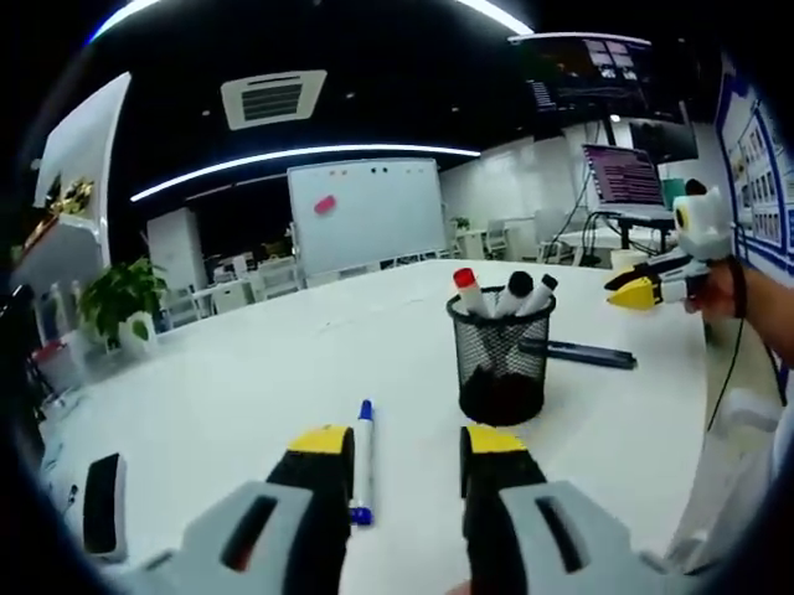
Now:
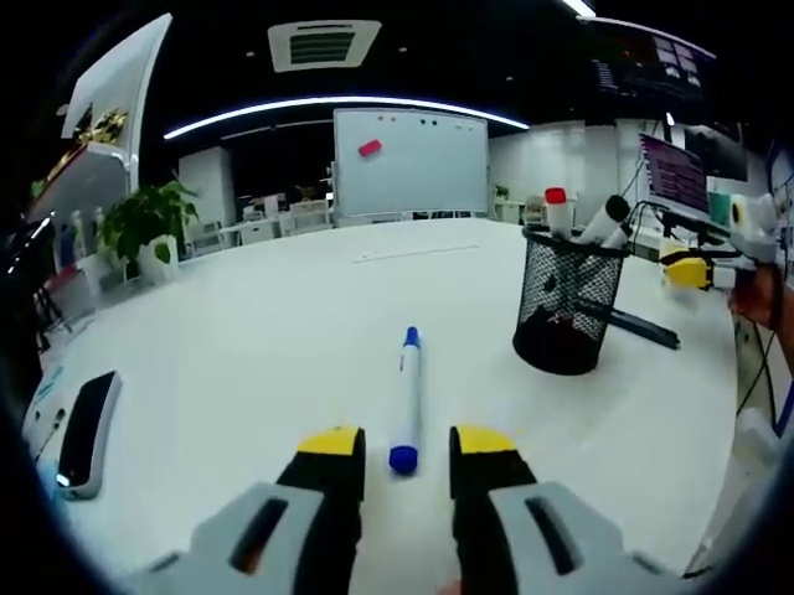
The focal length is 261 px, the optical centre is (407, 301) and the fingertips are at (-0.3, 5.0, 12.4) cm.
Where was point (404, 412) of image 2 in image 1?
[359, 481]
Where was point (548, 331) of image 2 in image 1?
[490, 388]
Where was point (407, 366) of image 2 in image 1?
[360, 441]
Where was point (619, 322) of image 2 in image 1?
[570, 356]
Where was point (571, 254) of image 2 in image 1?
[490, 327]
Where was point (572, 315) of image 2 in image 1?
[508, 369]
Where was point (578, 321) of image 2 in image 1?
[518, 372]
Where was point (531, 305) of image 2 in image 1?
[468, 369]
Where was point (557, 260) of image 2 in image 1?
[480, 332]
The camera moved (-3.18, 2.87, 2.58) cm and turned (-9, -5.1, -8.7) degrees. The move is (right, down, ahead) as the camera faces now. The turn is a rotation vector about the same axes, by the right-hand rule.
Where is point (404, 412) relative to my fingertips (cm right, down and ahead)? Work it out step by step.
Same point in image 1: (359, 481)
Lens distortion: too large to triangulate
Estimated depth: about 13.5 cm
Right of the camera: about -0.2 cm
Down from the camera: about 6.1 cm
From the fingertips = (right, down, depth) - fingertips = (-0.2, 6.1, 13.5) - (-0.3, 5.0, 12.4) = (0.1, 1.1, 1.1) cm
Between the fingers? maybe
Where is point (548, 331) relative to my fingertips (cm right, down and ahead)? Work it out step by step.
Same point in image 1: (490, 388)
Lens distortion: too large to triangulate
Estimated depth: about 16.2 cm
Right of the camera: about 9.9 cm
Down from the camera: about 2.1 cm
From the fingertips = (right, down, depth) - fingertips = (9.9, 2.1, 16.2) - (-0.3, 5.0, 12.4) = (10.2, -2.9, 3.8) cm
Between the fingers? no
